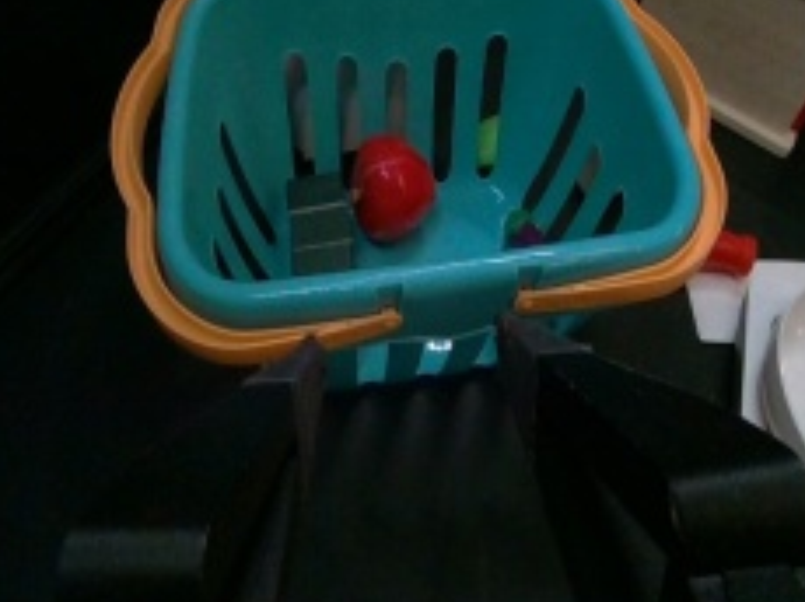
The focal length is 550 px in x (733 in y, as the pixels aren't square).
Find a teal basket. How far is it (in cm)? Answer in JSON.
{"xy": [281, 64], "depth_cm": 33.3}
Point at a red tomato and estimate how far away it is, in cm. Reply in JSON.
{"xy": [393, 190], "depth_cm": 34.9}
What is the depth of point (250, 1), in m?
0.308
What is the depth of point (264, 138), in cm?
34.7
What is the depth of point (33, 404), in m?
0.323
